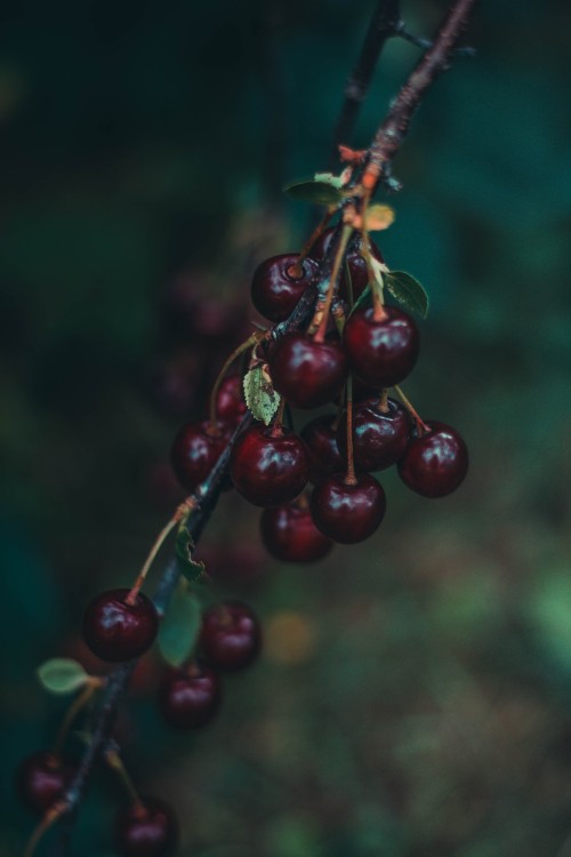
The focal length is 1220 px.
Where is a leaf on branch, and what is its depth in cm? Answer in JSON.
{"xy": [179, 627], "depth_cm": 32.7}
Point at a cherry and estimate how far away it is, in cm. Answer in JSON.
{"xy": [268, 465], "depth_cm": 27.3}
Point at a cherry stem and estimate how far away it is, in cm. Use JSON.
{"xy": [332, 282], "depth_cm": 25.2}
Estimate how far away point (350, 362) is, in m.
0.26
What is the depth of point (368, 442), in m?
0.28
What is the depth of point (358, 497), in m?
0.28
